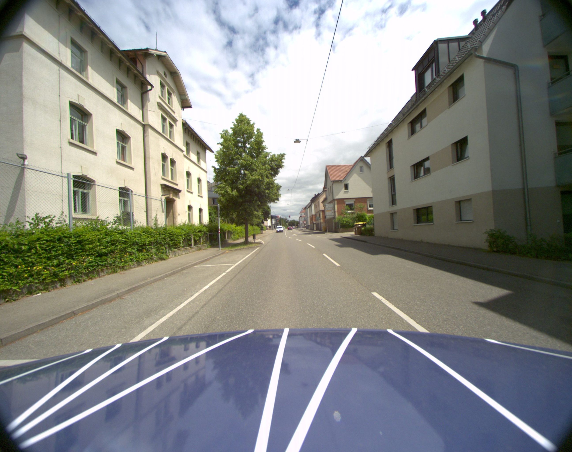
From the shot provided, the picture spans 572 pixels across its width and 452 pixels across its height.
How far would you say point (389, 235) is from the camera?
16378 millimetres

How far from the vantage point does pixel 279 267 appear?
7921 mm

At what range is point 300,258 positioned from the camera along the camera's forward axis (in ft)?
31.9

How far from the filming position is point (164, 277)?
22.8 feet

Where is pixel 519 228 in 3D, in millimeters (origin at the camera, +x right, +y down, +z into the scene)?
(9239, -1, 7986)

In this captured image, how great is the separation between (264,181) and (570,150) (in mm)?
14904

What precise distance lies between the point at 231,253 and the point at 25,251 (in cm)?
904

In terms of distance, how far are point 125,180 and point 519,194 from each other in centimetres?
2083

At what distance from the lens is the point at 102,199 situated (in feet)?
38.2

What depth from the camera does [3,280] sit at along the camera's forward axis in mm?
4405

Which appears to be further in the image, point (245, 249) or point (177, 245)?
point (245, 249)

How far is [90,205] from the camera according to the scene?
11177mm

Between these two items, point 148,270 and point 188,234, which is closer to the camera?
point 148,270

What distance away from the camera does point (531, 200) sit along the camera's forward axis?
7.99 m

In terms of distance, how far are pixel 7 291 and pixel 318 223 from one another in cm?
4869

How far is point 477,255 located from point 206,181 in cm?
2733

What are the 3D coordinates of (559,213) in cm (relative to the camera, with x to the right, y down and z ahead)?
(1080, -59, 796)

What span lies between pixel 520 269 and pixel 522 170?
4949mm

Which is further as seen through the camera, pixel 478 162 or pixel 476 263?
pixel 478 162

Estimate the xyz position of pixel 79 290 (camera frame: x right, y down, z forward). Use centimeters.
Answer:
(-589, 176, 570)

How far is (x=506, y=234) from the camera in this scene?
26.2 feet

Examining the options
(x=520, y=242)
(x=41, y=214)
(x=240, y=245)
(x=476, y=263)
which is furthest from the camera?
(x=240, y=245)

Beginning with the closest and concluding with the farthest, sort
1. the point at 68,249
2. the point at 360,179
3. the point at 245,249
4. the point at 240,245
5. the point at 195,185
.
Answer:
the point at 68,249, the point at 245,249, the point at 240,245, the point at 195,185, the point at 360,179
